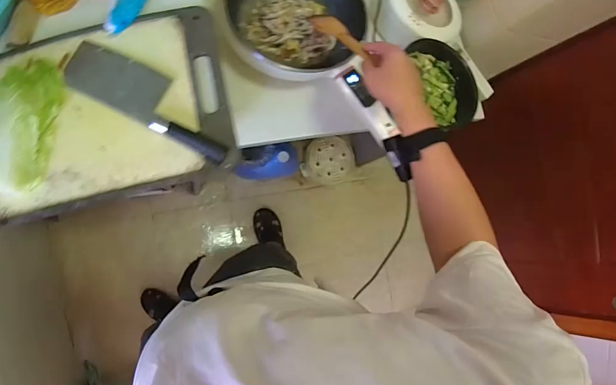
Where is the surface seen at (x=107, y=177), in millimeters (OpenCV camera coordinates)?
(-282, -23, 482)

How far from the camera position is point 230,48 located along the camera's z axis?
647 millimetres

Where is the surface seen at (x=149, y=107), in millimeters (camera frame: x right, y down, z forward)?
(-231, -125, 514)

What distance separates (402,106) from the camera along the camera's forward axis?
0.505 metres

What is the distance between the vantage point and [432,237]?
1.538 ft

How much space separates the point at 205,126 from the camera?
538mm

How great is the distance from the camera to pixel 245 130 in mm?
810

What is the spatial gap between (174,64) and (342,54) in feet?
1.134

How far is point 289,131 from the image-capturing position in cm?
80.2

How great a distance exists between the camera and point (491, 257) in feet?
1.282

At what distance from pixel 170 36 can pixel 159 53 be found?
3.4 cm

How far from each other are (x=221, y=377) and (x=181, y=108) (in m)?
0.378

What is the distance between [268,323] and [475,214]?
0.942 feet

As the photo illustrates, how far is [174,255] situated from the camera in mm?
1297

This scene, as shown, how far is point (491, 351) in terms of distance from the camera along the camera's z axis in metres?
0.239

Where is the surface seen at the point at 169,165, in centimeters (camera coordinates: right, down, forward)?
(-19.4, -3.8, 50.8)

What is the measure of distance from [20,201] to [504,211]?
1225 millimetres
